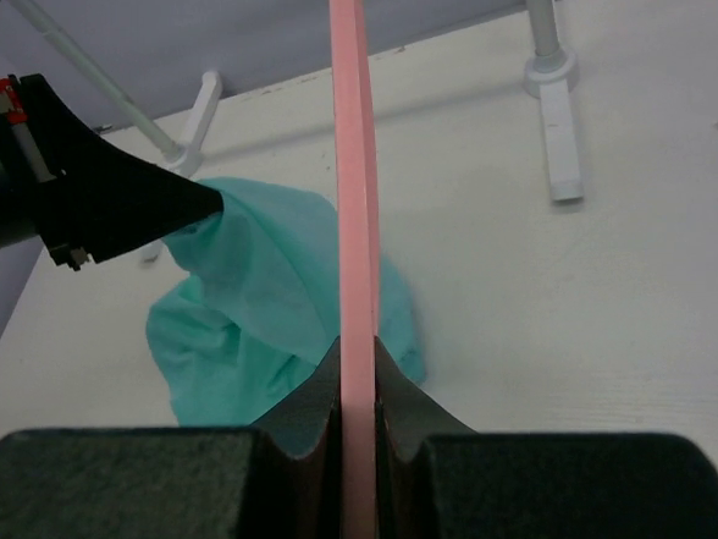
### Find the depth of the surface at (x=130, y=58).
That's 33.2 inches.

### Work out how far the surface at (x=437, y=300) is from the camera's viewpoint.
Roughly 19.2 inches.

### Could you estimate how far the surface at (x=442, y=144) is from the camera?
About 23.0 inches from the camera.

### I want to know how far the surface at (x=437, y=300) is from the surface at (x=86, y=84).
Around 32.5 inches, point to point.

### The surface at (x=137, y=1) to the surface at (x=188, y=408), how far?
That's roughly 24.8 inches.

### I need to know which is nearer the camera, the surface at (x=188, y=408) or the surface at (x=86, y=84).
The surface at (x=188, y=408) is the nearer one.

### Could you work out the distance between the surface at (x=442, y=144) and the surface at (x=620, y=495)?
About 22.9 inches.

